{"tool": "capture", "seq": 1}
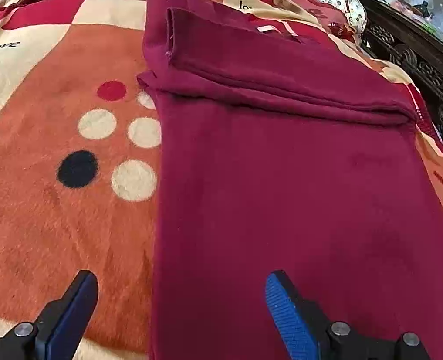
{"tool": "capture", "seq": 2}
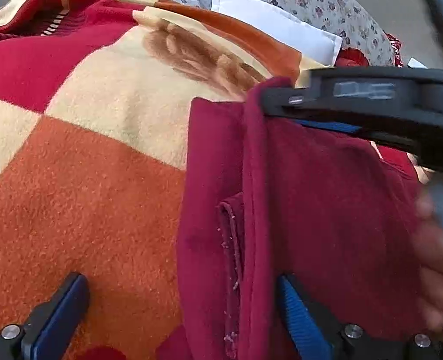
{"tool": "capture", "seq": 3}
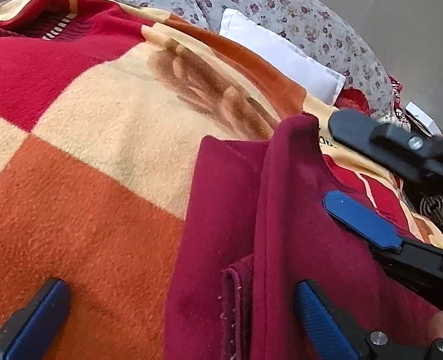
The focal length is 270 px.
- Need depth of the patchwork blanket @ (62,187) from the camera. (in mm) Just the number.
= 109
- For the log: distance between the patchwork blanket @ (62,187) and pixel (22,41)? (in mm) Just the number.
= 146
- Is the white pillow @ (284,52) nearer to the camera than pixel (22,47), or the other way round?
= pixel (22,47)
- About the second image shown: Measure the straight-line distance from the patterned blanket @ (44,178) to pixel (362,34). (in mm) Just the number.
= 1011
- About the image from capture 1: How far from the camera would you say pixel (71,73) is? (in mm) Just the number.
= 219
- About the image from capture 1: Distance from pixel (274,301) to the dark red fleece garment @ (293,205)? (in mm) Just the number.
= 100
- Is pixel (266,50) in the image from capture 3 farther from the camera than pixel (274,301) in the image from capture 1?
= Yes.
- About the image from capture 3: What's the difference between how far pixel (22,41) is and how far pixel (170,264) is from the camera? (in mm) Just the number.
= 26
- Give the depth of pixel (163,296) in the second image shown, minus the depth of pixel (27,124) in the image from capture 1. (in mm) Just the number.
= -53
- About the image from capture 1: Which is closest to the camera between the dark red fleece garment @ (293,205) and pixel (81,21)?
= dark red fleece garment @ (293,205)
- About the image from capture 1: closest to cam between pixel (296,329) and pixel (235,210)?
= pixel (296,329)
